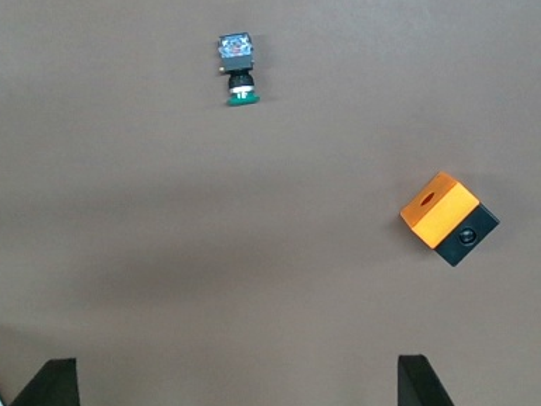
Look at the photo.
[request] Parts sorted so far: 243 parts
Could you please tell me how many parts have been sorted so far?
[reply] So far, 243 parts have been sorted.
[request] Does the green-capped button at column 236, row 68 or pixel column 395, row 365 sit farther from the camera?
[reply] Pixel column 395, row 365.
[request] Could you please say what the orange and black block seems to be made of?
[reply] Possibly plastic or painted metal
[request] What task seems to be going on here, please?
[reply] Possibly picking up small parts
[request] Quick one: pixel column 453, row 354 nearer the lens than the orange block at column 447, row 218? (Y/N)
[reply] N.
[request] Give the depth of pixel column 481, row 25 relative to the camera.
[reply] Approximately 24.1 inches.
[request] How far into the scene is pixel column 132, row 152, counting from the camera?
[reply] Approximately 26.2 inches.
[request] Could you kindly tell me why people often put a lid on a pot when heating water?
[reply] A lid keeps the heat in, so the water boils sooner.
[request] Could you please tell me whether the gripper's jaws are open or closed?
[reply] Open, spread apart
